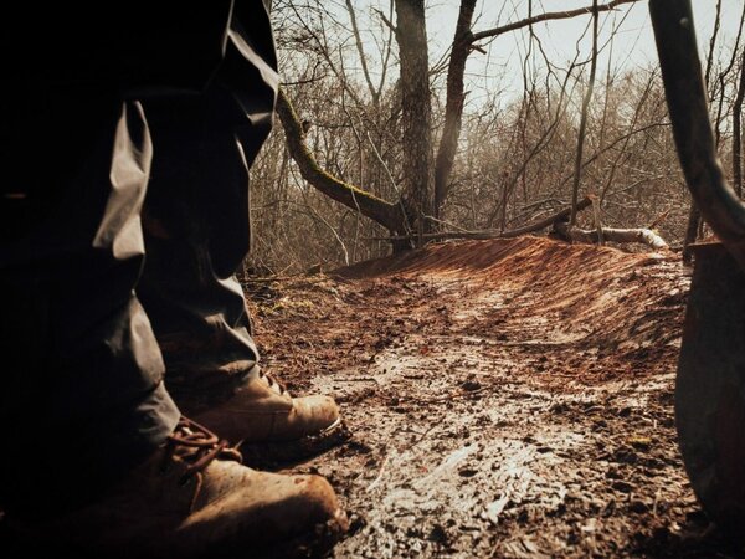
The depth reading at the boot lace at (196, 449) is 86.9cm.
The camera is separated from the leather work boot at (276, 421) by 111.1cm.
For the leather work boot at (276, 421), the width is 12.3cm.
